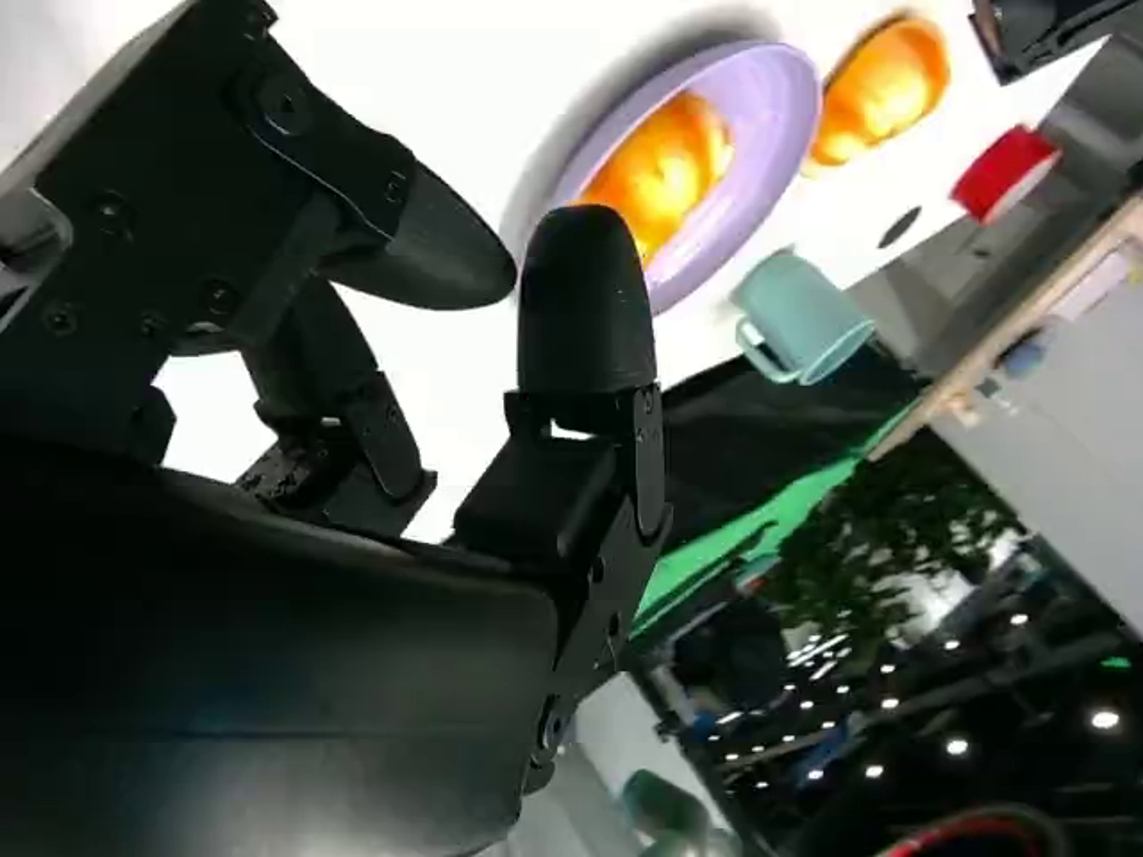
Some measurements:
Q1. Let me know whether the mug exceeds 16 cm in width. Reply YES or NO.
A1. NO

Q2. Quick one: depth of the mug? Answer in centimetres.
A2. 56.1 cm

